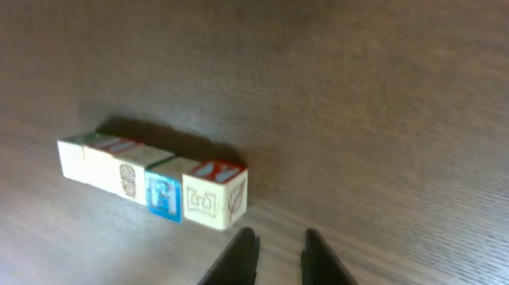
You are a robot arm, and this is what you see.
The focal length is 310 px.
The hand is nearer to either the K-and-pineapple block at column 215, row 184 or the cube at column 72, row 144, and that one is the K-and-pineapple block.
